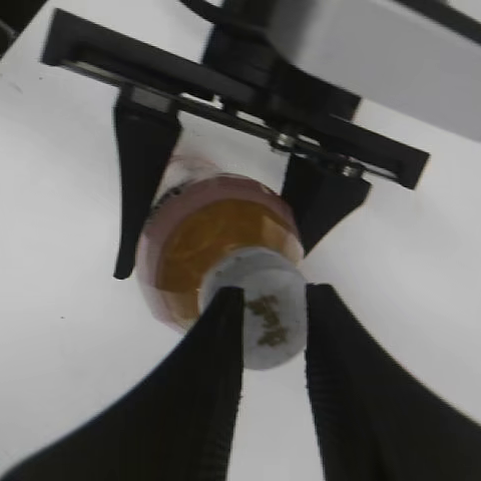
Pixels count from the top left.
How far off is the white cap near (274, 285) from the fingertips in each gripper direction in centimetres? Round it. -> 0 centimetres left, 1 centimetre up and 0 centimetres forward.
